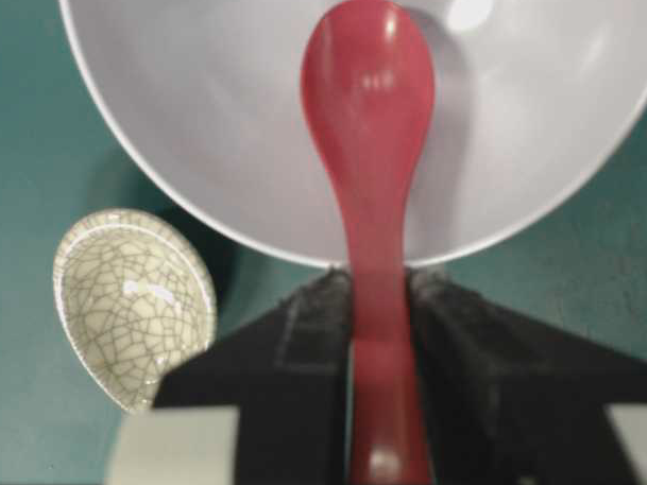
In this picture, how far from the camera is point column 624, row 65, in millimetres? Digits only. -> 170
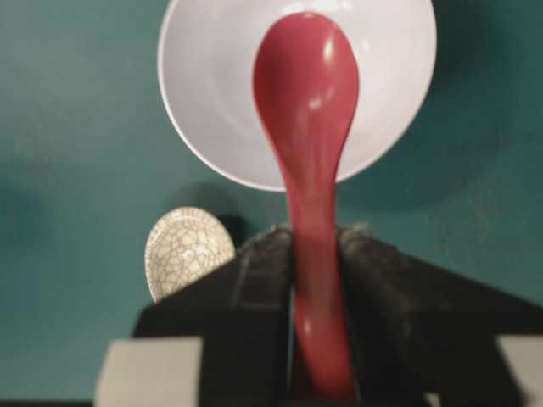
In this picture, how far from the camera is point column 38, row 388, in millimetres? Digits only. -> 407
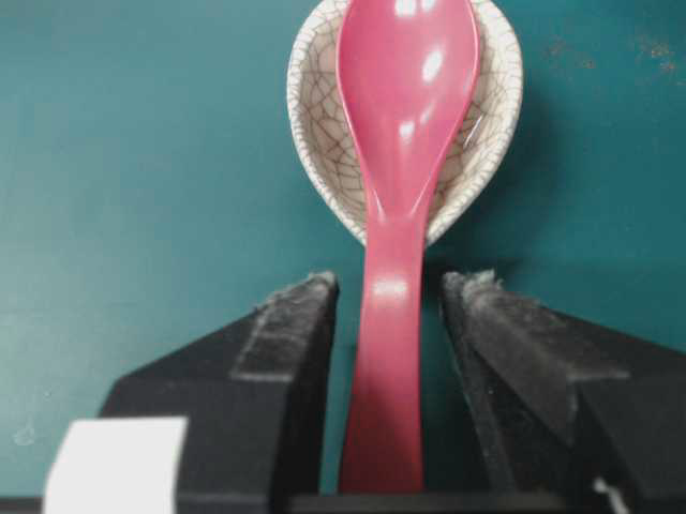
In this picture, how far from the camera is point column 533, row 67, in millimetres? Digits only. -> 216
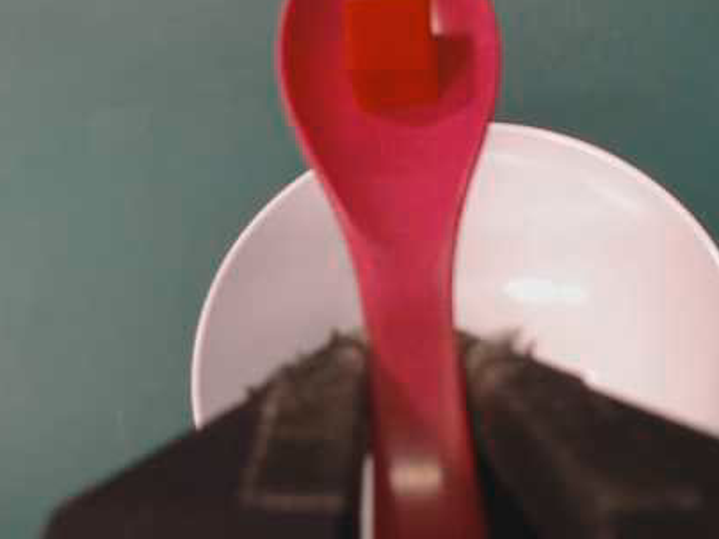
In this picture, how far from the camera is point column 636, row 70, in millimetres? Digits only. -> 425
